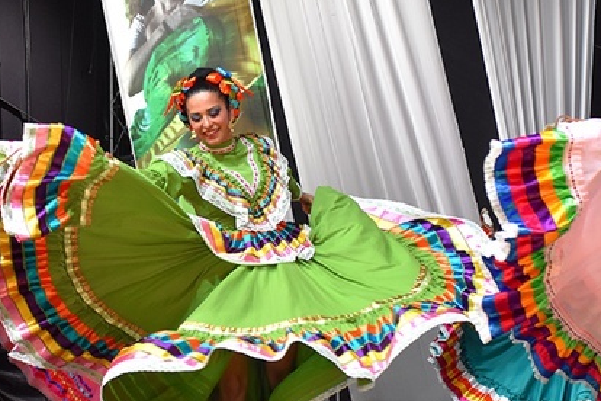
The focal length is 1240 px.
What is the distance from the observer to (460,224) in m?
3.64

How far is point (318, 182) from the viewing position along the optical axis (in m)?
6.66

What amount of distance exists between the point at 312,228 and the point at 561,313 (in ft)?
2.82

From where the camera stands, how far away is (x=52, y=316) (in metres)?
3.42

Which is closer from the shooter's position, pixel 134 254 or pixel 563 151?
pixel 563 151

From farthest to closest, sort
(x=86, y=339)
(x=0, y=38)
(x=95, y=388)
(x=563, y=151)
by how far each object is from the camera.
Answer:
(x=0, y=38) > (x=95, y=388) > (x=86, y=339) > (x=563, y=151)

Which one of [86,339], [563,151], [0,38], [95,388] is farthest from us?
[0,38]

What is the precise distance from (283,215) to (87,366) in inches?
27.8

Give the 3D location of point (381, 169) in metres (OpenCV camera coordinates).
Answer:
(0.41, -0.16, 6.34)

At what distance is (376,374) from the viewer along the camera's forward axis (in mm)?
2977

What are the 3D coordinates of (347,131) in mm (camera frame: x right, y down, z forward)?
(241, -354, 6406)

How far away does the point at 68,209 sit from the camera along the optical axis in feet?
11.0

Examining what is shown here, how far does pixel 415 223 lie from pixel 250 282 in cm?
63

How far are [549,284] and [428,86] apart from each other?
3.24 m

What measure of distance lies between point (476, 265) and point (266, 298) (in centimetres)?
60

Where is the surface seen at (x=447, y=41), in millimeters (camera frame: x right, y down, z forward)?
(760, -822, 6497)

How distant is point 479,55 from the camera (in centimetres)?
639

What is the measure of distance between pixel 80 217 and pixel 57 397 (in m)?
2.08

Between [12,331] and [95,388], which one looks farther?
[95,388]

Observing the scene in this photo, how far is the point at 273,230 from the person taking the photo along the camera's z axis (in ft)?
11.5

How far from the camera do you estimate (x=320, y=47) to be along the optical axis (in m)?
6.50

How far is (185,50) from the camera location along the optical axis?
677 centimetres

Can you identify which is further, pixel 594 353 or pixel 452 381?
pixel 452 381
